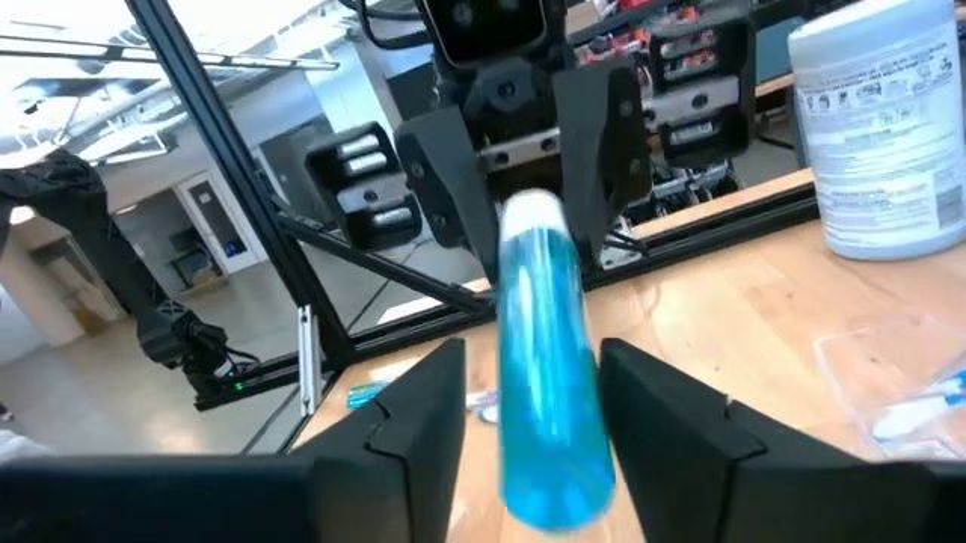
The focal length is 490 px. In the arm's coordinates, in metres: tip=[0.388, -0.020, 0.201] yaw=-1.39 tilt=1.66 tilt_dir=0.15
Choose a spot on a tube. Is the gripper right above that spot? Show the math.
Tube: at (547, 379)
Going straight down, the gripper lands at: (531, 356)
Gap right in the image ≈ 0.002 m
Gap up in the image ≈ -0.013 m
Image right, in the arm's axes = (cos(yaw), sin(yaw)) = (cos(-1.39), sin(-1.39)) = (0.180, -0.984)
Image up, in the arm's axes = (-sin(yaw), cos(yaw)) = (0.984, 0.180)
Move = gap right × image right + gap up × image up = 0.002 × (0.180, -0.984) + (-0.013) × (0.984, 0.180) = (-0.012, -0.004) m
New position = tip + move = (0.388, -0.020) + (-0.012, -0.004) = (0.376, -0.024) m
Distance to move = √((-0.012)² + (-0.004)²) = 0.013 m
Lined up (within 0.02 m)? 0.013 < 0.02, so yes
